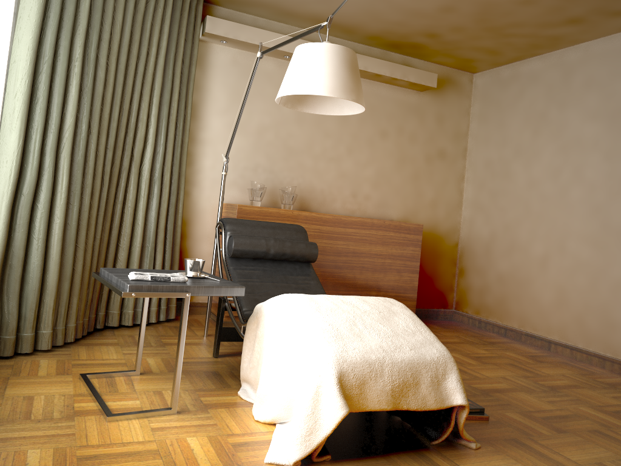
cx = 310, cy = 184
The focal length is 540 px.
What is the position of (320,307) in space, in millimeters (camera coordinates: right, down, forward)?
(42, 513, 2230)

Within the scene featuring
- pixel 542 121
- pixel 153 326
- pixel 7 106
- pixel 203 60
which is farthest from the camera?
pixel 542 121

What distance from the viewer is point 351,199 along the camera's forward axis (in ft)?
15.9

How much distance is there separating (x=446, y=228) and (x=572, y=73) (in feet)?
5.91

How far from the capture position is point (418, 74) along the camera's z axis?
4872mm

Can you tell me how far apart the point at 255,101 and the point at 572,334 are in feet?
10.1

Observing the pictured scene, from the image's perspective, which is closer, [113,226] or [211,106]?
[113,226]

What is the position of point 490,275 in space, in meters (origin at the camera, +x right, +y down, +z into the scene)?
(1.65, 0.83, 4.91)

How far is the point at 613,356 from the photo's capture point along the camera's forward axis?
377 cm

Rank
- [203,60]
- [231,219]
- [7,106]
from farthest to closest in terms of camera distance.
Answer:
[203,60] > [231,219] > [7,106]

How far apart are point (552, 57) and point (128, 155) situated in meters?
3.54

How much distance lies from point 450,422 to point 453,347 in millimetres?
1997

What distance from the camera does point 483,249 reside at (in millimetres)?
5033

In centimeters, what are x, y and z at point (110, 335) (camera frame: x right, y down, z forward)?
(-125, 93, 333)

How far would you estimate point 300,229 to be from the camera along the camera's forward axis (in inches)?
139

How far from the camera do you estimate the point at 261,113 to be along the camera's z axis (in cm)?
448

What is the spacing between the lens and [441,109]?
527cm

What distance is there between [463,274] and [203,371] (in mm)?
3199

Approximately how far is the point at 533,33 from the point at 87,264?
3.65 m

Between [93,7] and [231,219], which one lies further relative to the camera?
[231,219]

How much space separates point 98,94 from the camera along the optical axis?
3.10 meters

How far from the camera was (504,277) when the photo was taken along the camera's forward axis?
4.76 m

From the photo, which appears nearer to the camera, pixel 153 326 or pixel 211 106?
pixel 153 326
